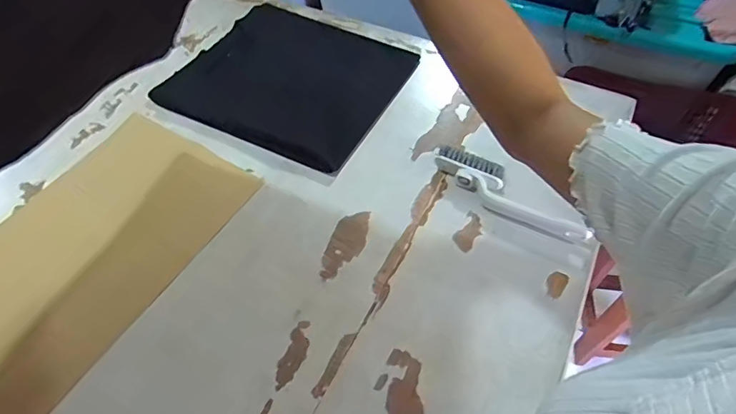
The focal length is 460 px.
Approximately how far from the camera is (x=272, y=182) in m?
0.66

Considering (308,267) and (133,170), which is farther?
(133,170)

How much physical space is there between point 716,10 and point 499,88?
1.54 metres

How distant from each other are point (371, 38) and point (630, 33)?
1.06m

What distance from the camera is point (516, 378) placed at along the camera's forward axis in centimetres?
49.1

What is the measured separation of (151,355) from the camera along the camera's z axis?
1.764 feet

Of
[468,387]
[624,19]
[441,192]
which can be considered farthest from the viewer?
[624,19]

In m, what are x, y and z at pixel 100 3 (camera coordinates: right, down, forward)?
(-0.273, -0.208, 0.474)

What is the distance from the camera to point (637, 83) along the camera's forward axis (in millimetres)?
1544

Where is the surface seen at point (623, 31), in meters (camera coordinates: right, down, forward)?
(0.797, -0.549, 1.447)

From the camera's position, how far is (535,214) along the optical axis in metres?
0.59

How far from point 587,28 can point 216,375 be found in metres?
1.48

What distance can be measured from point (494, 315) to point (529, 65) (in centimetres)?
31.1

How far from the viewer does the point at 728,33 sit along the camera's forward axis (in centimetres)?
141.5

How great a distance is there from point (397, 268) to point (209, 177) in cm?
31.8

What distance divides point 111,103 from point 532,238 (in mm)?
687

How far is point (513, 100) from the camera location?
35.4cm

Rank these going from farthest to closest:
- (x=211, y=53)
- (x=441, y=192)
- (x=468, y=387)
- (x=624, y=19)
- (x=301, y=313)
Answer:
(x=624, y=19), (x=211, y=53), (x=441, y=192), (x=301, y=313), (x=468, y=387)

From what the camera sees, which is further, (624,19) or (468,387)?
(624,19)

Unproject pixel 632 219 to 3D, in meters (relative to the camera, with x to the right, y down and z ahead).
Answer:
(0.159, 0.008, 0.280)

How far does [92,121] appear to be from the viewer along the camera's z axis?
74.0cm

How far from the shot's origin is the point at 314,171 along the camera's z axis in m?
0.66
